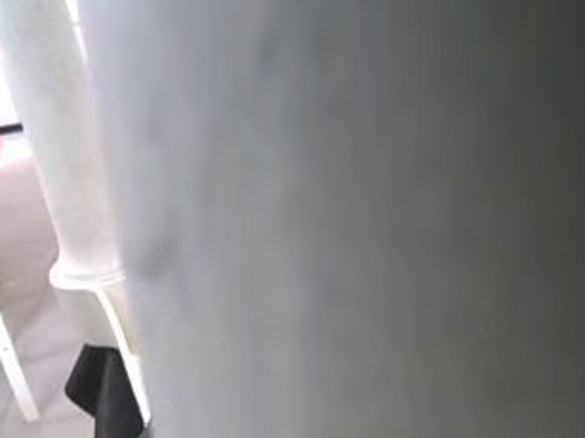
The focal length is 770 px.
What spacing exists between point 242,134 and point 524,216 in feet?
0.060

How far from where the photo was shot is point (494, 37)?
0.043m

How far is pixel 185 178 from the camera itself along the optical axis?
0.176ft

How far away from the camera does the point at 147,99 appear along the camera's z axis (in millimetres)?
54

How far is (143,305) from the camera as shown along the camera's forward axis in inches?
2.42

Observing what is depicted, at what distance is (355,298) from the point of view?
0.163 ft

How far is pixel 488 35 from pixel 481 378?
21 mm

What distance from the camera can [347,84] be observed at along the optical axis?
4.6 centimetres

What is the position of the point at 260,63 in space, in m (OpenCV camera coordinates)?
(-0.002, -0.009, 0.048)

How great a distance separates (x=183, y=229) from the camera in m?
0.055

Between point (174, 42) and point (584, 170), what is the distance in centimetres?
2.7

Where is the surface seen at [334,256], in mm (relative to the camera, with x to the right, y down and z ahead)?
(3, 2, 49)

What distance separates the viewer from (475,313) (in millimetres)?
48

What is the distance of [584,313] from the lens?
46 millimetres

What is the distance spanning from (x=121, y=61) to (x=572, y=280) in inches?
1.32

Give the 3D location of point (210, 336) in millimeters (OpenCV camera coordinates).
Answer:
(-6, 9, 57)
